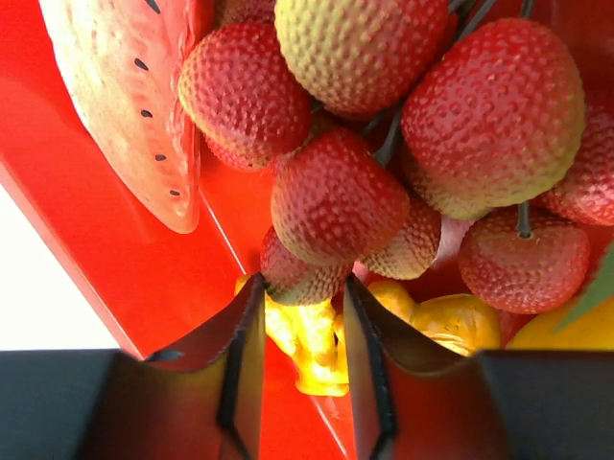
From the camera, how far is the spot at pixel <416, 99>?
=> 4 in
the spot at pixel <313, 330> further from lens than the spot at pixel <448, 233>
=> Yes
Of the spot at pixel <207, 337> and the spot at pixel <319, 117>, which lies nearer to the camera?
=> The spot at pixel <207, 337>
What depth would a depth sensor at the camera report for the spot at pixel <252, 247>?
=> 8 in
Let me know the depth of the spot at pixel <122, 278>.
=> 7 in
